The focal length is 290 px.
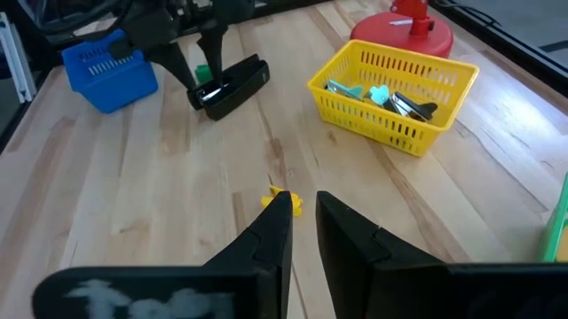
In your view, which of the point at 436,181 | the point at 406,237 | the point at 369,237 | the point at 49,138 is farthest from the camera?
the point at 49,138

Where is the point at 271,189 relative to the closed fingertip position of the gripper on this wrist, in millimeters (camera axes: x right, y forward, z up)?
(-22, 189, -13)

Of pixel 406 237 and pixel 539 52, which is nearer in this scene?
pixel 406 237

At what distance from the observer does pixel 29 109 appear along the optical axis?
47.3cm

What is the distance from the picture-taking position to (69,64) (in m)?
0.457

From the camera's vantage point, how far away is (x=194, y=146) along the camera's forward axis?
364mm

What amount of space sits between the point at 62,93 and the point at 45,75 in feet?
0.328

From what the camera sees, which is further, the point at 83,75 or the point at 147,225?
the point at 83,75

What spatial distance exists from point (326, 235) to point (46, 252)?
0.333m

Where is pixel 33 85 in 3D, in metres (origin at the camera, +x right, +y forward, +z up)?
(-0.441, 0.507, 0.129)

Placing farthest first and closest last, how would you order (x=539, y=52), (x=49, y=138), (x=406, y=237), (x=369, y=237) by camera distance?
1. (x=49, y=138)
2. (x=539, y=52)
3. (x=406, y=237)
4. (x=369, y=237)

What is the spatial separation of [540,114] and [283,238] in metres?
0.394

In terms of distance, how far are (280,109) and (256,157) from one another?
0.281ft

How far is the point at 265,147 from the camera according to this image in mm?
347

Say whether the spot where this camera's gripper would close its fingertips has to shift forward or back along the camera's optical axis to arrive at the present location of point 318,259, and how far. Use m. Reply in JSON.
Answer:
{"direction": "forward", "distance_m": 0.144}

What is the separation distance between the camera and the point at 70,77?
0.417m

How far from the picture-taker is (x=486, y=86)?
366mm

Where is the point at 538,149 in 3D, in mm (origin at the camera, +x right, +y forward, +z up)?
(264, 296, 9)

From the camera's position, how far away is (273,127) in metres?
0.368

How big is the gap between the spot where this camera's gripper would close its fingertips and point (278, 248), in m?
0.046

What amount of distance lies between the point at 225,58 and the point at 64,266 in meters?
0.367

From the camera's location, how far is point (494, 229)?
0.249 m

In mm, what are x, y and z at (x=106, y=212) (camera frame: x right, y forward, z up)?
(-193, 316, -59)

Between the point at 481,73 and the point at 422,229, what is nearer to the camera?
the point at 422,229

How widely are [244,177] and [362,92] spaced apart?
0.632ft

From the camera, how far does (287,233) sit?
0.074m

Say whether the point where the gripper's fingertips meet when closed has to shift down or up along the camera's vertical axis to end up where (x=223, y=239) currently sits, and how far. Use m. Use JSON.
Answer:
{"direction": "down", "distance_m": 0.059}
